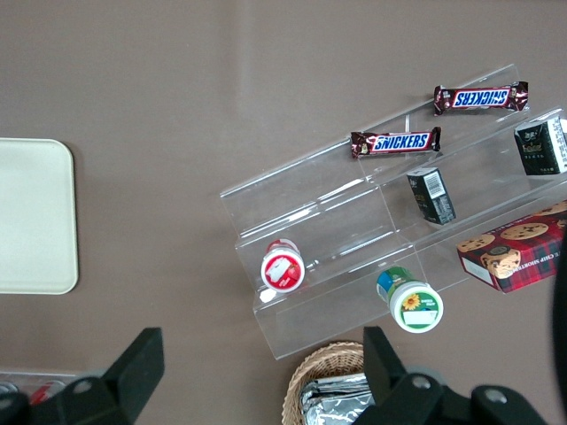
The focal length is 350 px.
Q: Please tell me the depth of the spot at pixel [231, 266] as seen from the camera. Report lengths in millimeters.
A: That's 593 millimeters.
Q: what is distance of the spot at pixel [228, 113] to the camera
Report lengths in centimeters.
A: About 56.8 centimeters.
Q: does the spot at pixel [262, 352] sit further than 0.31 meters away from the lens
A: Yes
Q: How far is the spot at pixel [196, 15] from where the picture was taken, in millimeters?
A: The depth is 549 millimeters.
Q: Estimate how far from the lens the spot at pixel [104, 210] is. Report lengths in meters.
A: 0.580 meters, roughly.
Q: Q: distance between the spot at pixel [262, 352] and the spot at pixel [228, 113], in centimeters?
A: It comes to 41.0 centimeters.
